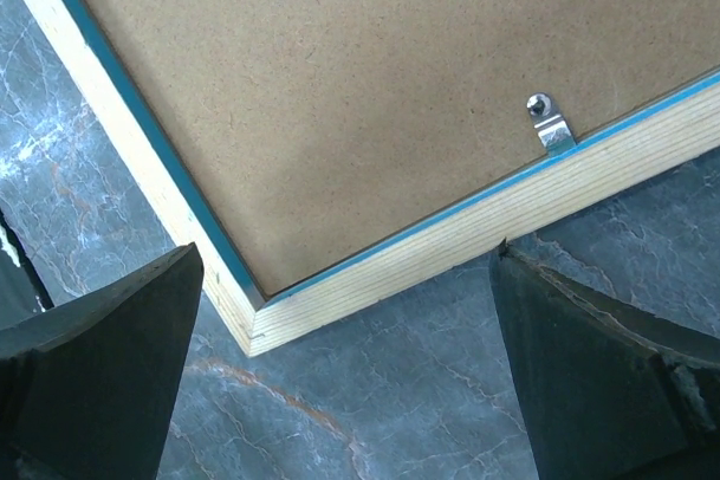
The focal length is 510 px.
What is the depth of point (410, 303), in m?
0.18
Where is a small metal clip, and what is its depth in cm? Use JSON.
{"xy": [549, 120], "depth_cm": 14.2}
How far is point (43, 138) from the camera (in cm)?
21.5
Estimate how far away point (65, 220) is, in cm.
22.3
